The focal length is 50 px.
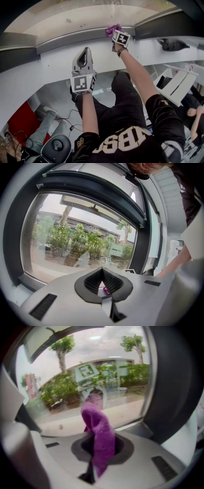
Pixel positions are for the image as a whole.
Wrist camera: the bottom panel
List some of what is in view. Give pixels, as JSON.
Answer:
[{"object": "purple cloth", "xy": [97, 428]}]

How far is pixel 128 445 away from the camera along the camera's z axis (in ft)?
0.158
